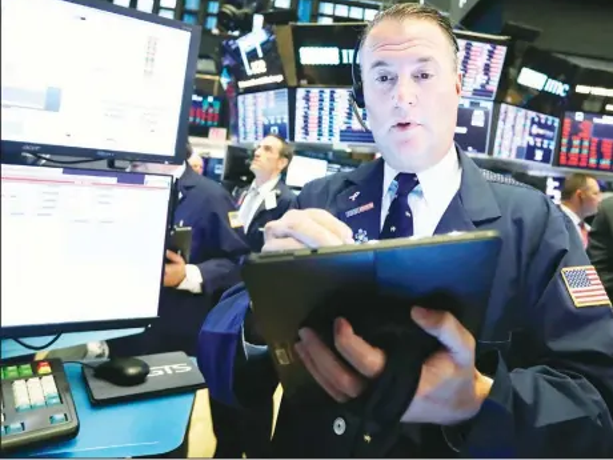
Depth of the computer mouse from the viewer (feet)? Just the number. 4
Give me the range from the camera to the headset microphone. In feet, please. Just the number. 4
What's the additional depth of the computer monitor located at (599, 143) compared with the surface at (419, 294) (feet)? Just the number. 9
Tell me how far it is between the headset microphone located at (357, 88) and the computer mouse located at (123, 371). In feet, please. Just the number. 2
Hey, which is nearer the camera, the surface at (317, 40) or the surface at (527, 252)? surface at (527, 252)
Estimate the camera's range to the surface at (301, 367). In feet, please. Just the number. 3
